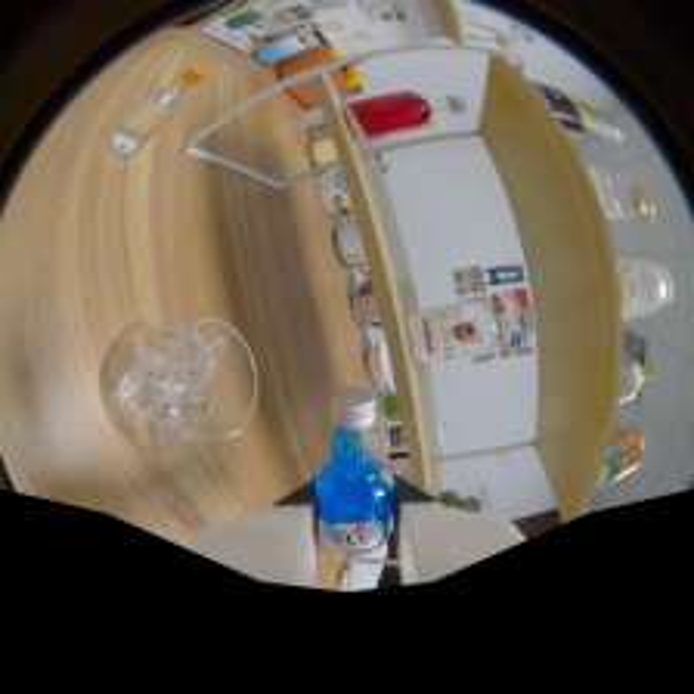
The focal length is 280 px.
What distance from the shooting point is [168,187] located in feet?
0.555

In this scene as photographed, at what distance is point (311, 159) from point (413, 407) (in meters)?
0.597

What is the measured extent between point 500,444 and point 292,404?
2287mm

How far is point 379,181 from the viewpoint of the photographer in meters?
0.244

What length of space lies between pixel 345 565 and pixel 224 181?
581 mm

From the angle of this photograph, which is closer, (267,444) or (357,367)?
(267,444)

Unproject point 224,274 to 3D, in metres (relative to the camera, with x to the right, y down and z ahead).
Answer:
(-0.121, -0.074, 0.242)

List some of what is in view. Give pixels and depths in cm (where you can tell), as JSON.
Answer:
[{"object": "red bottle", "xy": [388, 113]}, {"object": "glass bowl", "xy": [181, 382]}, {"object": "wooden shelf", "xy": [543, 264], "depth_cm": 22.9}, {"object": "wooden counter", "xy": [140, 233], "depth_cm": 14.7}, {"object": "pale cap", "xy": [354, 407]}, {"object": "blue bottle", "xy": [354, 494], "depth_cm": 9.5}]

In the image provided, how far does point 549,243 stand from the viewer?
19.6 cm

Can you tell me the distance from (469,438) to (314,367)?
210.8cm

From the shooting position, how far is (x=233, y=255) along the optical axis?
0.257m

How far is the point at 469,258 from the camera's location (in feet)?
5.685

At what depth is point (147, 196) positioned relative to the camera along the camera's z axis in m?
0.147

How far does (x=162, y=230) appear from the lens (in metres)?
0.169

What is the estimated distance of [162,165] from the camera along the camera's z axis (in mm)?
156

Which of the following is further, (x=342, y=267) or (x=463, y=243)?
(x=463, y=243)

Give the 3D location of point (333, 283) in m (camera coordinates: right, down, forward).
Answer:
(-0.028, -0.128, 0.518)
